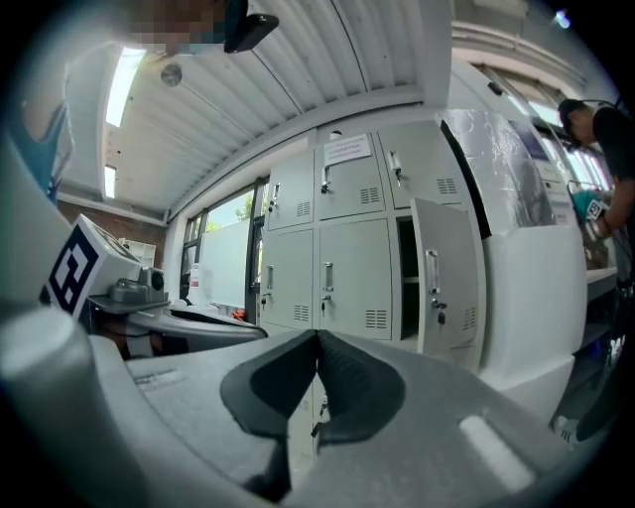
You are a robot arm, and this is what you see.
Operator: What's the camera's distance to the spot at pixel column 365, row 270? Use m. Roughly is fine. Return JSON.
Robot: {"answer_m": 0.5}
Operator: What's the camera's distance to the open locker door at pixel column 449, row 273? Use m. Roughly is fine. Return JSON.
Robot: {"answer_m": 0.3}
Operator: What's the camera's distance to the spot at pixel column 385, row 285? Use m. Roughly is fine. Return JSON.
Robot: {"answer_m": 0.5}
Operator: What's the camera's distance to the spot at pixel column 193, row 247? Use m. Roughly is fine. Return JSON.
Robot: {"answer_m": 2.8}
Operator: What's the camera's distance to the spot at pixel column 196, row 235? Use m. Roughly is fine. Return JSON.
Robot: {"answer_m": 2.9}
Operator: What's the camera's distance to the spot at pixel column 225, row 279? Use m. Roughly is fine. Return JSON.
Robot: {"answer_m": 2.1}
